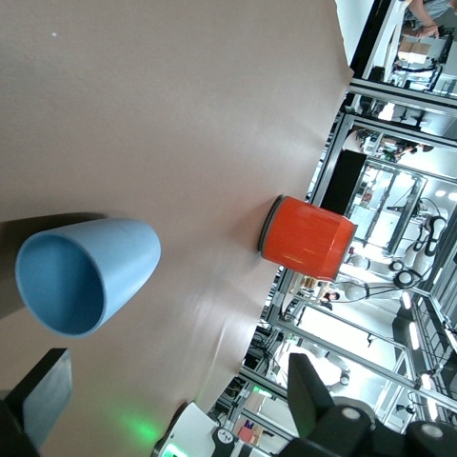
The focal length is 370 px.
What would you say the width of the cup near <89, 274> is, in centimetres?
7.3 cm
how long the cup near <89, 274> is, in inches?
4.2 in
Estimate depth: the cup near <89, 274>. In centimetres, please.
31.7 cm
